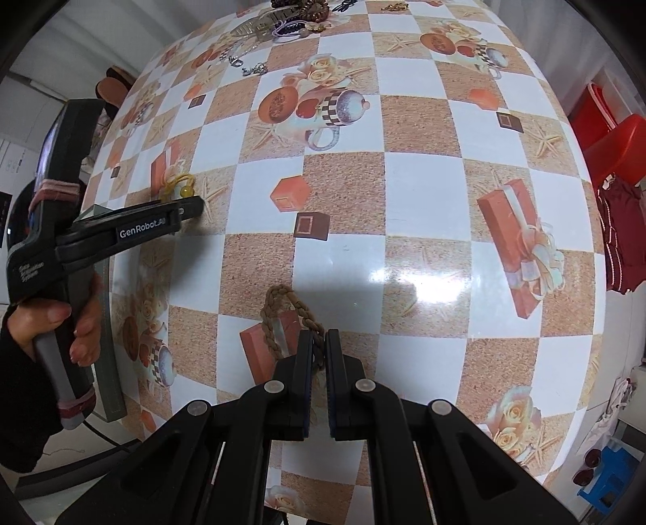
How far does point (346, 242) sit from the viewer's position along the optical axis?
0.561 feet

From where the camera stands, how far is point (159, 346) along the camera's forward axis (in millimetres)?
211

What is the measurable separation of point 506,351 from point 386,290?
0.336ft

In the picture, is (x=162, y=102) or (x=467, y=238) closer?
(x=467, y=238)

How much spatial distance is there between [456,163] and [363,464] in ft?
0.792

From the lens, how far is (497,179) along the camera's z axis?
0.468 feet

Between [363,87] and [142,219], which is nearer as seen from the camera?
[142,219]

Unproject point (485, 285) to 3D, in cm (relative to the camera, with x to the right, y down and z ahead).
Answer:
(11.6, 0.7, 14.2)

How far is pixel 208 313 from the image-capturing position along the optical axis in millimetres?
196

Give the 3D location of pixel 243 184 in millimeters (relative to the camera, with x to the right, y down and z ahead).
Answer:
(-63, -78, 198)

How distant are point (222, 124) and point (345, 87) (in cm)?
13.2

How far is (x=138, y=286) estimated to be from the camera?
22.6 cm

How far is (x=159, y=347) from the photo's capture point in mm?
211

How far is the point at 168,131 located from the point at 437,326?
36.5 cm

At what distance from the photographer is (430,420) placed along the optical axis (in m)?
0.057

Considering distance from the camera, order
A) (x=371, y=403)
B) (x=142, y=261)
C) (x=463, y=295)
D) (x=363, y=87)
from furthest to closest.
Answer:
1. (x=142, y=261)
2. (x=363, y=87)
3. (x=463, y=295)
4. (x=371, y=403)

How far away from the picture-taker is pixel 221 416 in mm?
63
